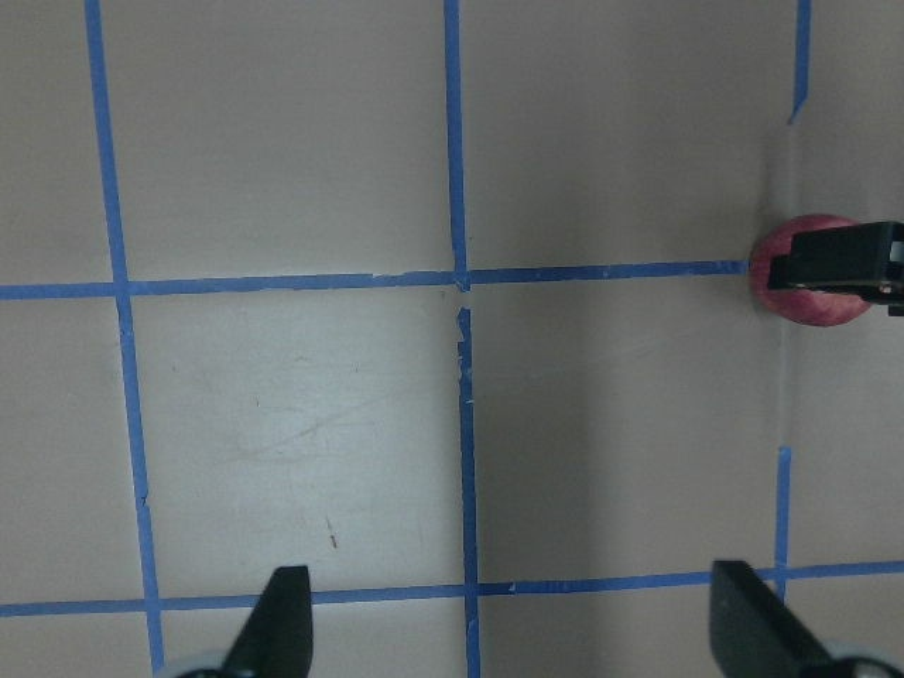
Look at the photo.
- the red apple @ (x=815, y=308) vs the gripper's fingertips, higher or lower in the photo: higher
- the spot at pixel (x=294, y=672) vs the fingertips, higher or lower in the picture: lower
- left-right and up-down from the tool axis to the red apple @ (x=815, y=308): 0.217 m to the right, 0.049 m up
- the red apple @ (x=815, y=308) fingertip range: 0.350 m
